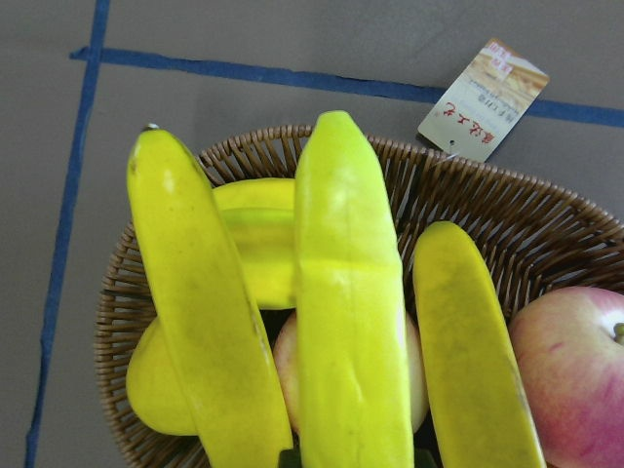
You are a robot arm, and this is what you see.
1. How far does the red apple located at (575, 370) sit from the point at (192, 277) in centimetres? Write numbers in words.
sixteen centimetres
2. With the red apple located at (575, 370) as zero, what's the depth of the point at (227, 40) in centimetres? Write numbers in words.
eleven centimetres
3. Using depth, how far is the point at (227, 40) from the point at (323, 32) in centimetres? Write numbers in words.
six centimetres
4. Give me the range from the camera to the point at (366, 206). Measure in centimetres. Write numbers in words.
thirteen centimetres
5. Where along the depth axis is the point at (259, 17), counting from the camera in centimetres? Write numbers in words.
twenty-nine centimetres
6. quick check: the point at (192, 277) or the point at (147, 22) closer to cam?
the point at (192, 277)
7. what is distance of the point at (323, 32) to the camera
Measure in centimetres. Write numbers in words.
twenty-eight centimetres
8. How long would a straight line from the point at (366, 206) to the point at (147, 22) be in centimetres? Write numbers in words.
twenty-four centimetres
